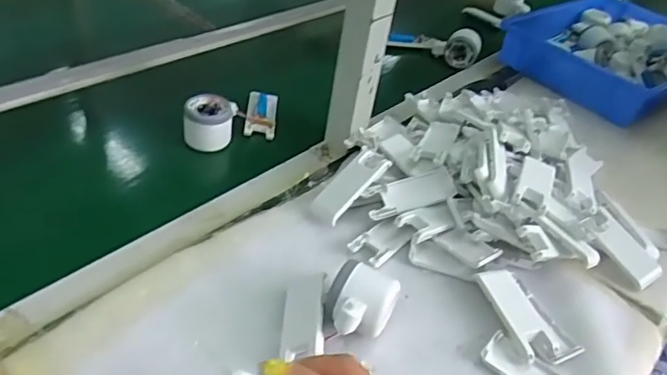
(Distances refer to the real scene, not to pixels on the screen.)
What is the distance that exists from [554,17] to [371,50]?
580mm

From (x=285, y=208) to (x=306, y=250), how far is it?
6.2cm

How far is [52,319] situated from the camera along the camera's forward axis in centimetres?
49.4

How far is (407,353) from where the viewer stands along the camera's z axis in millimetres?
514

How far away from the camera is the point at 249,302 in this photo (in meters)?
0.529

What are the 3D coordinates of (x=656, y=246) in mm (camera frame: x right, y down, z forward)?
(370, 68, 649)

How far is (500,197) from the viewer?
1.992 feet

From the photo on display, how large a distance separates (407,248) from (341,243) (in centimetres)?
7.2

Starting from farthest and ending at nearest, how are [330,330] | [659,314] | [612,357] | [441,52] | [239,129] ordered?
[441,52] > [239,129] > [659,314] > [612,357] > [330,330]

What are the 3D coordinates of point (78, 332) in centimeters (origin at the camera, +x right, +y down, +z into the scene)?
(-21.6, 12.3, 47.9)

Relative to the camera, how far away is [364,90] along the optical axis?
2.232 ft

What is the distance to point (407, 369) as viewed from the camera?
502 mm

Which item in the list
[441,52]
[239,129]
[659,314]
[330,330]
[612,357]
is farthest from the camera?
[441,52]

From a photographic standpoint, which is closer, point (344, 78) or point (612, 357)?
point (612, 357)

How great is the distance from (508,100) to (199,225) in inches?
19.55

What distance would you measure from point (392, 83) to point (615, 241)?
536 millimetres

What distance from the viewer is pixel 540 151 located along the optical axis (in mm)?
684

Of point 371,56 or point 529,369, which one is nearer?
point 529,369

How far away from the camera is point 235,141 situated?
736mm

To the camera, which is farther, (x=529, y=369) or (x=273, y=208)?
(x=273, y=208)

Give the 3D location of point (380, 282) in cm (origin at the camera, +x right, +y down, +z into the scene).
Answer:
(4.2, 8.6, 51.2)

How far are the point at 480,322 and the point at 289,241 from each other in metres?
0.209

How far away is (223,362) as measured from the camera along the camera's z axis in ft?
1.584
